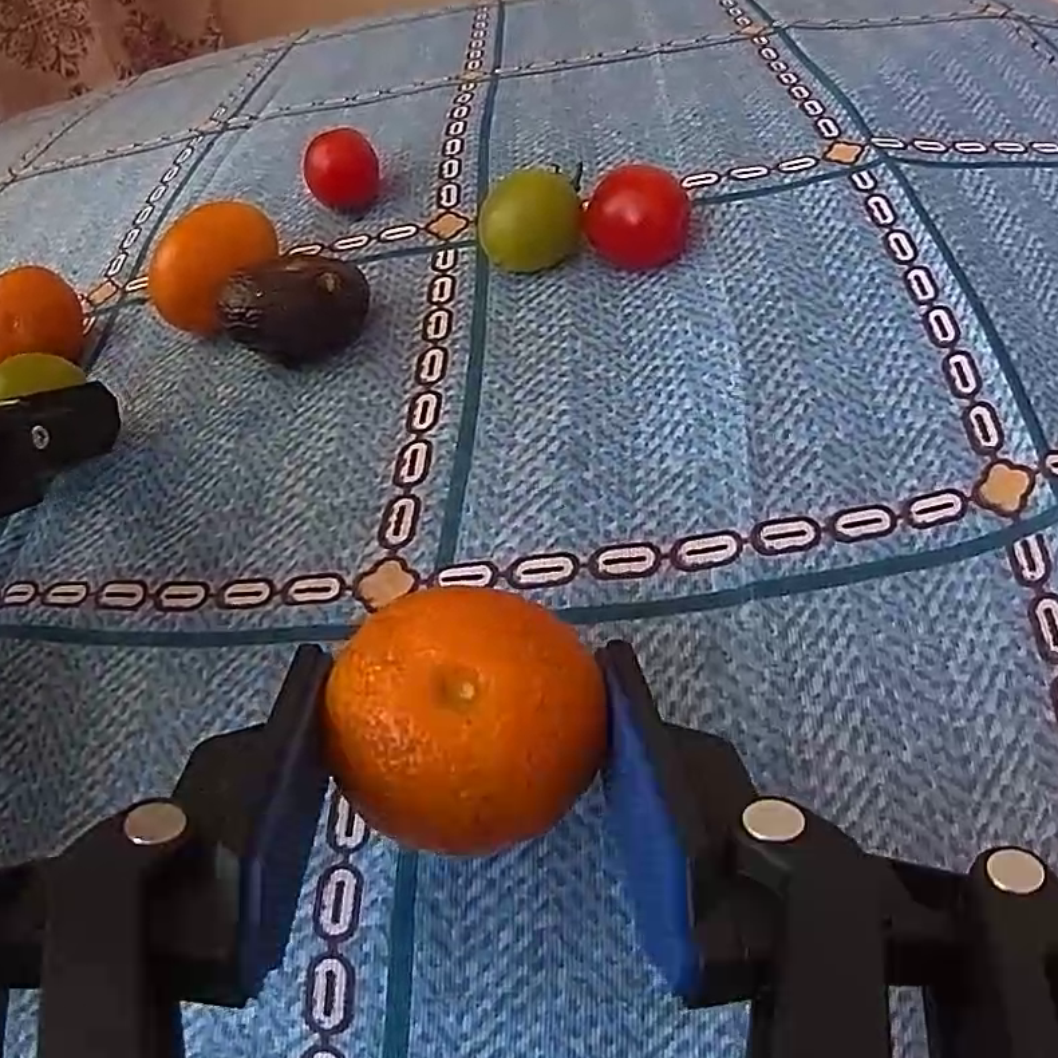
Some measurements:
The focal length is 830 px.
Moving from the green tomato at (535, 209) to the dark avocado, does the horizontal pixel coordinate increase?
No.
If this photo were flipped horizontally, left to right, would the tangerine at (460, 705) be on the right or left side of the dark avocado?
Left.
